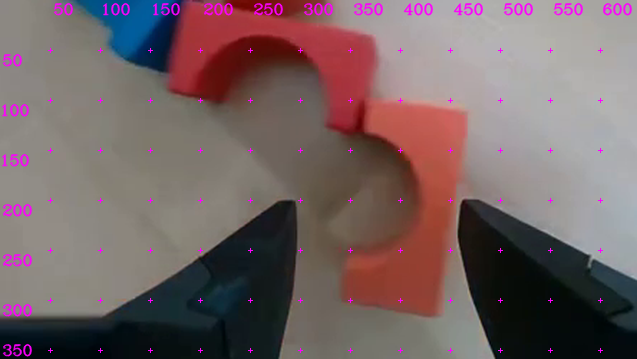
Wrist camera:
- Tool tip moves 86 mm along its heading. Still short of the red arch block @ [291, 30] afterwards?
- Nope.
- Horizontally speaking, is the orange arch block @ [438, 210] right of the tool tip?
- Yep.
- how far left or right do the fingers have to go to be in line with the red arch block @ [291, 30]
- Left 25 mm.
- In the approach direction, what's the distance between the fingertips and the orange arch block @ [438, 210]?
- 22 mm.
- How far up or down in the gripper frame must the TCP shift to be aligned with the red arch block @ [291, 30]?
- Up 38 mm.
